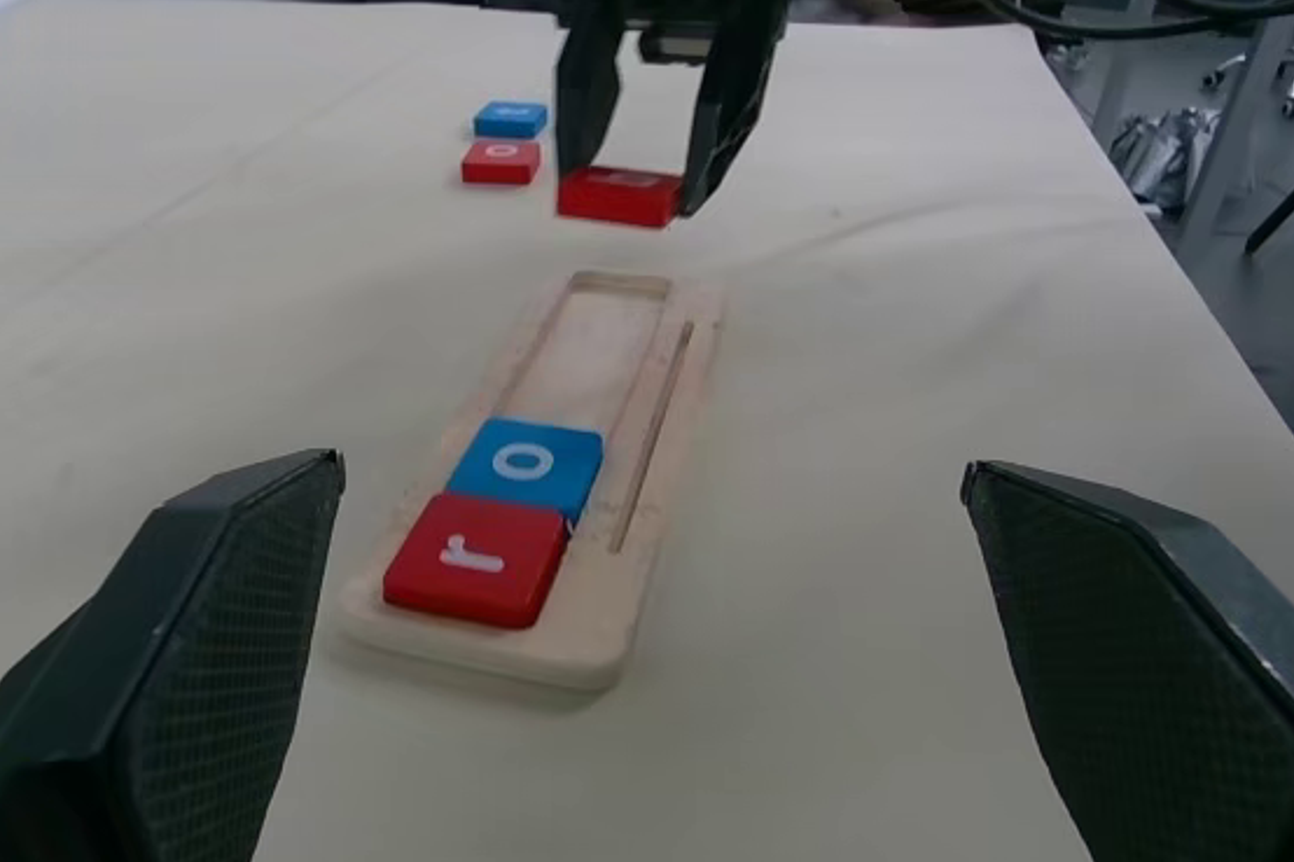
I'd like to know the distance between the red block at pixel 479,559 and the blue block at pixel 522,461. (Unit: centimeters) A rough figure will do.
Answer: 3
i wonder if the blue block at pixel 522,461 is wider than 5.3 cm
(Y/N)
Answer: N
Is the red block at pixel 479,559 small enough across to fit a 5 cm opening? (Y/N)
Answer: Y
